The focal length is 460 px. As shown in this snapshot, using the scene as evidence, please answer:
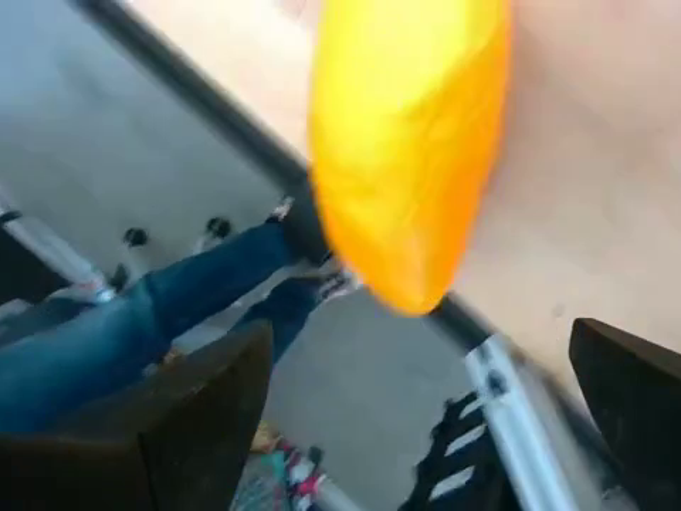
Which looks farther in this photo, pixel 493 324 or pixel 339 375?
pixel 339 375

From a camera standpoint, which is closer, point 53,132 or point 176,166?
point 176,166

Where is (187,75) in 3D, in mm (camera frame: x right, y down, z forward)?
(-67, -79, 208)

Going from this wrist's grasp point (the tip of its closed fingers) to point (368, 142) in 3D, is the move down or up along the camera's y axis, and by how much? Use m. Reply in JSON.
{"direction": "up", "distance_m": 0.049}

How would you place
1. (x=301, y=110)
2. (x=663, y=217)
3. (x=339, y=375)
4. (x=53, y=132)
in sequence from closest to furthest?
(x=663, y=217) → (x=301, y=110) → (x=339, y=375) → (x=53, y=132)

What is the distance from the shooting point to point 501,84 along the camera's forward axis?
0.399 feet

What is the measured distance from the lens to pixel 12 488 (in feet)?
0.140

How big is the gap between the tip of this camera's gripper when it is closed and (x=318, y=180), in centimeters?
6.1

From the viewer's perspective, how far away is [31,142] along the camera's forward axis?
167.5 centimetres

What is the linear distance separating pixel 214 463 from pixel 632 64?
14.9 centimetres

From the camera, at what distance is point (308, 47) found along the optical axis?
0.175 metres

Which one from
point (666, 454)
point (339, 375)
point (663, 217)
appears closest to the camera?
point (666, 454)

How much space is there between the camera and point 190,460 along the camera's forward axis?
0.236ft

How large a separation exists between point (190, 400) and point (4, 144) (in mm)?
2112

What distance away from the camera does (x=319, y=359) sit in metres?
1.361

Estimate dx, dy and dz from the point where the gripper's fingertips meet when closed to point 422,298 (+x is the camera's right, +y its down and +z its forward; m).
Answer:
(0.008, -0.005, 0.040)

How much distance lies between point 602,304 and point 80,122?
1683mm

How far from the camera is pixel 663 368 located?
0.072m

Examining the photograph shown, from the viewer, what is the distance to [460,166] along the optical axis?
125 millimetres

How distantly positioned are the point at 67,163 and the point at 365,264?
1.784m

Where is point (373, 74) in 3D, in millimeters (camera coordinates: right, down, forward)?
(9, -47, 118)

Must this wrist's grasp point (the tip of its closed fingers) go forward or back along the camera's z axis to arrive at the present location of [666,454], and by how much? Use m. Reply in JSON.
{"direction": "back", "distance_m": 0.036}

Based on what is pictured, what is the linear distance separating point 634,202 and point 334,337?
1184 mm

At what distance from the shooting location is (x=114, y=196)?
159.2 cm

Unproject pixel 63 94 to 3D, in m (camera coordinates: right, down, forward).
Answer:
(-0.854, -0.498, 1.481)

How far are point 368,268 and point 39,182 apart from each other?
78.01 inches
